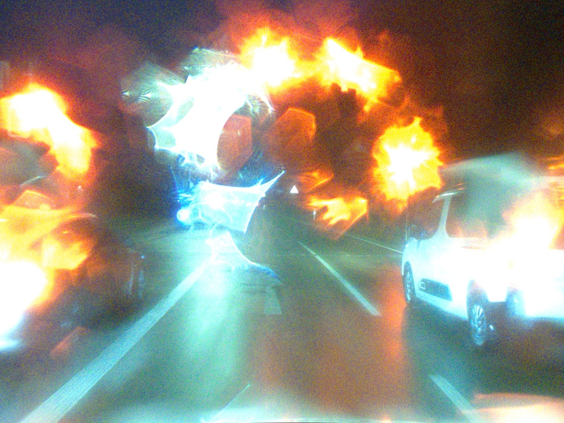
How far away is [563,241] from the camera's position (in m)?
5.06

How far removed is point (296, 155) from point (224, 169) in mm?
19578

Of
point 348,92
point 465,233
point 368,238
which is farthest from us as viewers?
point 368,238

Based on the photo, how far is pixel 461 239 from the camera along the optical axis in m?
6.69

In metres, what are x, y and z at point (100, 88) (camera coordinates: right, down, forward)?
(-3.92, -2.53, 12.38)

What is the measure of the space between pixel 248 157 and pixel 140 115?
10.1 m

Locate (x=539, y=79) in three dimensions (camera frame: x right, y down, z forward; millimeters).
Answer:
(8626, -4216, 18876)

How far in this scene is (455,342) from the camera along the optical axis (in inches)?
271

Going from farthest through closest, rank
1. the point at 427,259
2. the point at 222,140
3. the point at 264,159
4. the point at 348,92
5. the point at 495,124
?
1. the point at 264,159
2. the point at 222,140
3. the point at 495,124
4. the point at 348,92
5. the point at 427,259

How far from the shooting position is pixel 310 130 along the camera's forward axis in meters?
71.0

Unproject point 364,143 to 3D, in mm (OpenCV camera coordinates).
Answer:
(6627, -5178, 45429)

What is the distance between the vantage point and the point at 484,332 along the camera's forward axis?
19.7ft

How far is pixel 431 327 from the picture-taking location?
7240mm

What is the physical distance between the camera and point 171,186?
3296cm

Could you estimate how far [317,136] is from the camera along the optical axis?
228 feet

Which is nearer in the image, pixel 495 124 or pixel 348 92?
pixel 348 92

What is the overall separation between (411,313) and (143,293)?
4026 millimetres

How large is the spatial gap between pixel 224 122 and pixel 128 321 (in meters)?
34.6

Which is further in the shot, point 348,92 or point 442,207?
point 348,92

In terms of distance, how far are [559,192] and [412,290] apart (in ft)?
12.1

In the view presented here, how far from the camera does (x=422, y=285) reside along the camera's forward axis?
8.28 metres

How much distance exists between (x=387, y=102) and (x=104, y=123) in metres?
24.1

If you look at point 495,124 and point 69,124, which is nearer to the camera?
point 69,124
